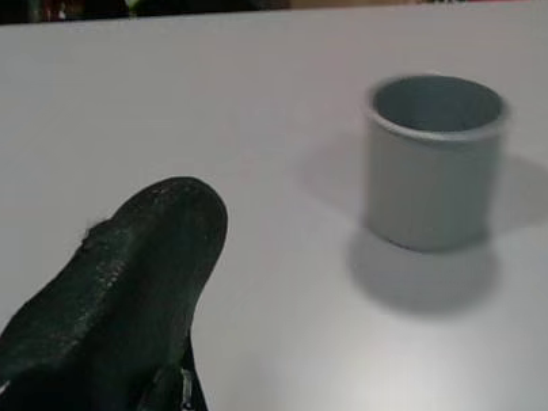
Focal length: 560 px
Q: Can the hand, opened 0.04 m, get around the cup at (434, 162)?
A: Nope.
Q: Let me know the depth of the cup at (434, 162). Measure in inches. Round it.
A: 11 in.
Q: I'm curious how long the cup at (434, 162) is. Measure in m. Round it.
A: 0.10 m.
